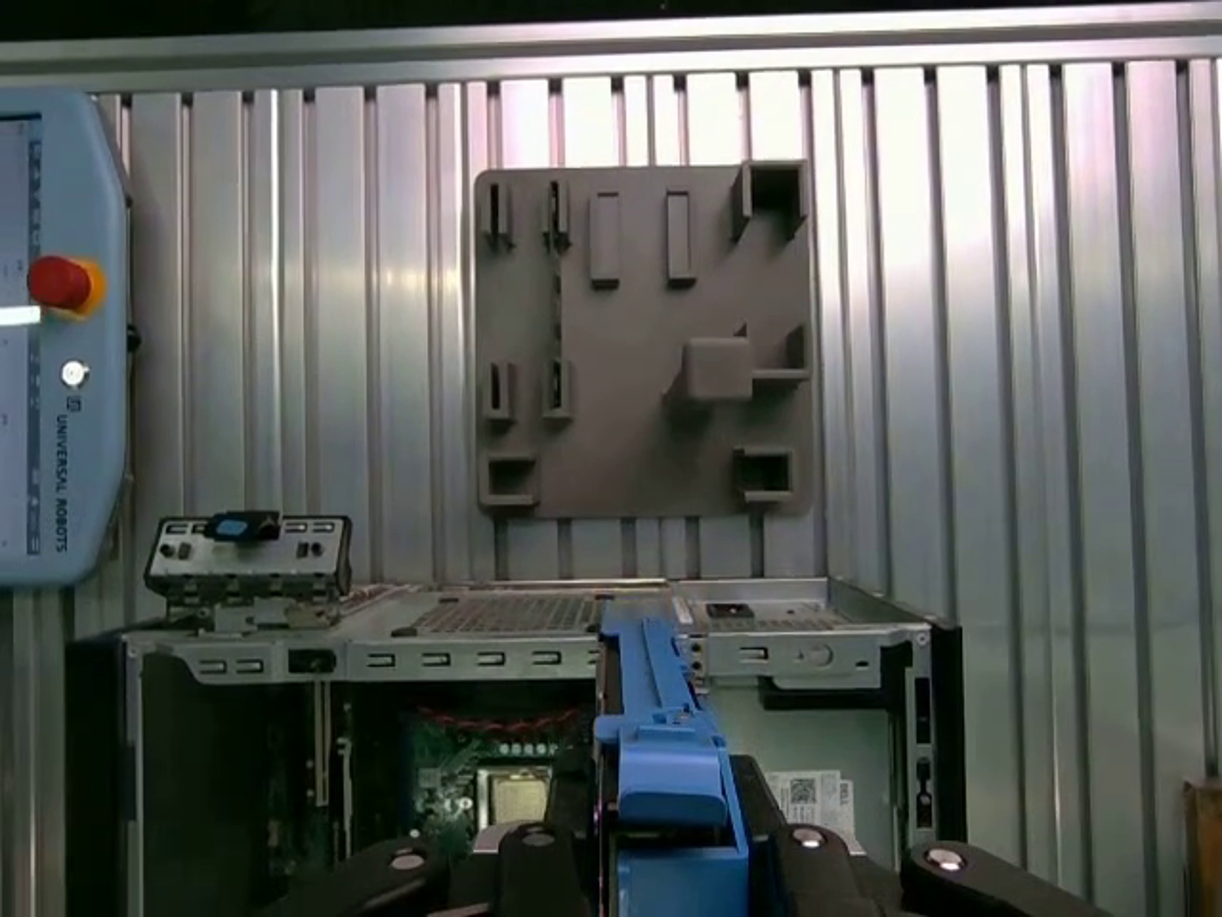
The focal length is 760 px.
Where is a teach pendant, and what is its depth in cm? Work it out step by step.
Position in the image: (58, 344)
Edge pixels: (64, 90), (64, 585)
Size in the image = 585 - 90 = 495 px
True size: about 29.1 cm
Depth = focal length * true size / size in the image = 760 * 29.1 / 495 = 44.7 cm
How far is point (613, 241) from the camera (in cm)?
45.7
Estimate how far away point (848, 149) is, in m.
0.475
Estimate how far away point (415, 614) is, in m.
0.356
